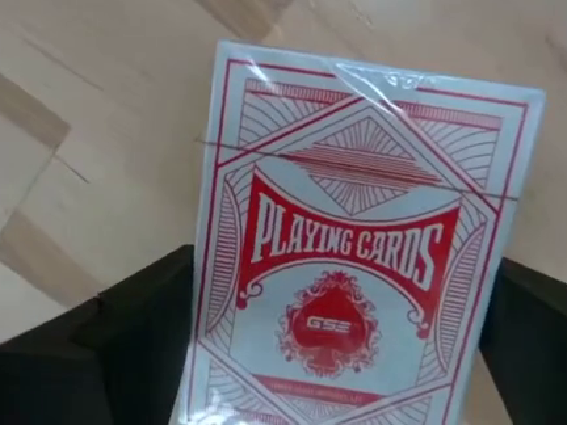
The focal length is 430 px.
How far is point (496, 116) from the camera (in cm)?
8.4
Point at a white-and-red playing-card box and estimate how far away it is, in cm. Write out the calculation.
Pixel: (366, 155)
Opposite edges: (197, 230), (493, 274)
Size in the image = sqrt((493 - 197)**2 + (274 - 230)**2) = 299 px
Actual size ~ 6.3 cm
Distance from the camera = focal length * actual size / size in the image = 430 * 6.3 / 299 = 9.1 cm
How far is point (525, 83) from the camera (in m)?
0.102
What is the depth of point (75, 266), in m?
0.112
